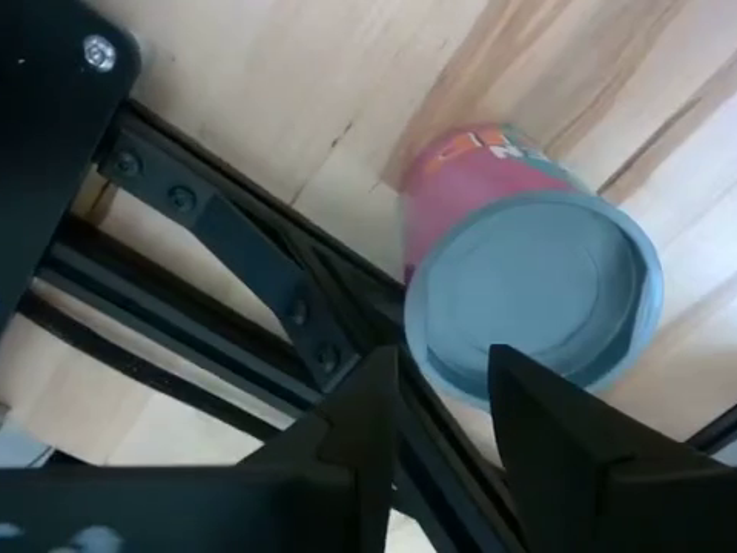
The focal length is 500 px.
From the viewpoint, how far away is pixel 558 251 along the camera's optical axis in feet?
0.41

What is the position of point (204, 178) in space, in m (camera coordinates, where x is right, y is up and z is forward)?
(-0.056, 0.033, 0.174)

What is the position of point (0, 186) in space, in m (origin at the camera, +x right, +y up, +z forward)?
(-0.125, 0.030, 0.175)

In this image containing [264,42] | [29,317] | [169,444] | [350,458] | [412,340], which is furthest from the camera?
[169,444]

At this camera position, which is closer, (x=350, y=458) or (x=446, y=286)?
(x=350, y=458)

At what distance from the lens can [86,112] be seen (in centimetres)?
16.3

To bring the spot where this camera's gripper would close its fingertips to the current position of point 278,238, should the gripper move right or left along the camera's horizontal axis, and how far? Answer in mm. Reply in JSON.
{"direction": "left", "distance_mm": 48}

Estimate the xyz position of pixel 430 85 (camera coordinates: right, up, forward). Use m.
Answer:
(0.022, 0.068, 0.177)

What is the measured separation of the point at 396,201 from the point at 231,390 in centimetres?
11.9

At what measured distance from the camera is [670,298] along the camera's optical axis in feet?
0.70

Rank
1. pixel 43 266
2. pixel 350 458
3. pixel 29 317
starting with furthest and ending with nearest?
pixel 29 317
pixel 43 266
pixel 350 458

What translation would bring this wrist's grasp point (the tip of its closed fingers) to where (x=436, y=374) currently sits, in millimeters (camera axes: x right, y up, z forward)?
(2, -6, 22)

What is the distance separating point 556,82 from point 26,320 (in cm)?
24.0

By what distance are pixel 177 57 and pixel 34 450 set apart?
0.22m

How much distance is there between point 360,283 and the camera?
0.637 ft

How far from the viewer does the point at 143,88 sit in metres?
0.18

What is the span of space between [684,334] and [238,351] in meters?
0.20

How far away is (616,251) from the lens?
12.3 centimetres

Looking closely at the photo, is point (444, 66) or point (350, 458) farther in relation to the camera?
point (444, 66)

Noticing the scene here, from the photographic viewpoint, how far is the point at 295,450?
0.06 metres

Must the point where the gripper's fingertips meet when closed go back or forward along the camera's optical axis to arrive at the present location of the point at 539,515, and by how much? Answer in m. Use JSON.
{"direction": "back", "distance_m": 0.033}

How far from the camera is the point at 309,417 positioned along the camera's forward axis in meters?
0.07

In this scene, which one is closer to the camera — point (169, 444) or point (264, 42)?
point (264, 42)

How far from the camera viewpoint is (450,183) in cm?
14.3

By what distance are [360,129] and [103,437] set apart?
0.21 m

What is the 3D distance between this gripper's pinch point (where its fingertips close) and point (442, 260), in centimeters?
2.8

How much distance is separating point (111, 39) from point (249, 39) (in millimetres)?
43
